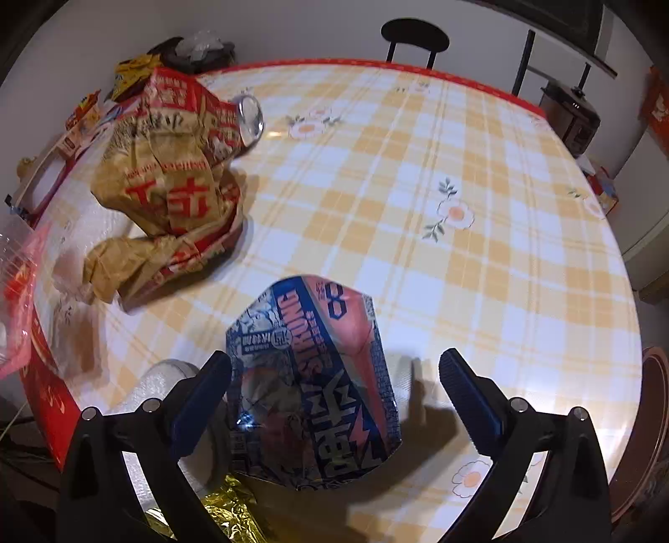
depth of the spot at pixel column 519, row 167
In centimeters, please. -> Close to 19.5 cm.
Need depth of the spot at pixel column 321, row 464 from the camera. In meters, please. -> That's 0.098 m.
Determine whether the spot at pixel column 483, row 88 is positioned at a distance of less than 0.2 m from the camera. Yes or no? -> no
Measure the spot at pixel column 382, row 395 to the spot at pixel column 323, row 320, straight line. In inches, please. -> ~1.9 in
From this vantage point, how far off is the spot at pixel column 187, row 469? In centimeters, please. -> Estimated at 9.0 cm.
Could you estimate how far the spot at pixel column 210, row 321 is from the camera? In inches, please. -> Depth: 6.5 in.
